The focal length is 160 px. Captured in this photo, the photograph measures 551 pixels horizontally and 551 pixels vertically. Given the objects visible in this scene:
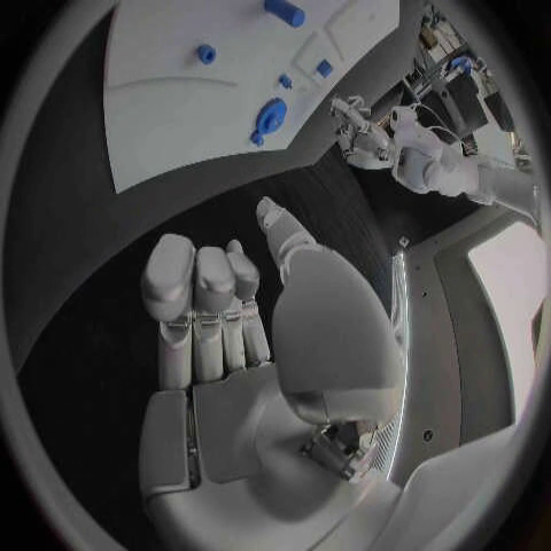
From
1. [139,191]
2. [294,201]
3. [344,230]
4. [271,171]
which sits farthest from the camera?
[344,230]

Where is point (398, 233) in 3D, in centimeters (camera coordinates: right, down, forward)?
(236.3, -61.2, 223.3)

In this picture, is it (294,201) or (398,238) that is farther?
(398,238)

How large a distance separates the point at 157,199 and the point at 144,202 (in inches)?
0.98

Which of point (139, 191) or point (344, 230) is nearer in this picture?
point (139, 191)

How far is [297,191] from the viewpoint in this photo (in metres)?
1.128

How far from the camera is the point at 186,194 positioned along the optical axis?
0.826ft

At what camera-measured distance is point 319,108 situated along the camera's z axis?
0.950ft

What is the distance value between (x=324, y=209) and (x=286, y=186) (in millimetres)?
437

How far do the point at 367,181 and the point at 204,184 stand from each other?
2.921m

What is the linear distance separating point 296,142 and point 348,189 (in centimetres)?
185.6

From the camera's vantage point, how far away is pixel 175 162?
166 millimetres

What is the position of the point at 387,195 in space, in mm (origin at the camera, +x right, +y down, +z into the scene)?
(2040, -1112, 2112)

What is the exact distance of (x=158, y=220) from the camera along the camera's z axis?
24.1cm

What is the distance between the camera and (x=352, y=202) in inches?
71.12

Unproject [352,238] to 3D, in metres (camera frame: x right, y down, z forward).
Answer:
(0.882, -0.317, 1.504)

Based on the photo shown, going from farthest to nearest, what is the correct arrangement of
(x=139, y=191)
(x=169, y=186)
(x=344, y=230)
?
(x=344, y=230) > (x=169, y=186) > (x=139, y=191)

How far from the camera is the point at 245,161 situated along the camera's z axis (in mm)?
307

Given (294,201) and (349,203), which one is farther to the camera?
(349,203)

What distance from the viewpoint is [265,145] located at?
295mm

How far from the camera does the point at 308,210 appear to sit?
113.6cm

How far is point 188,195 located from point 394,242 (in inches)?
129.51

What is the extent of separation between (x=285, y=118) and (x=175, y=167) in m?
0.223
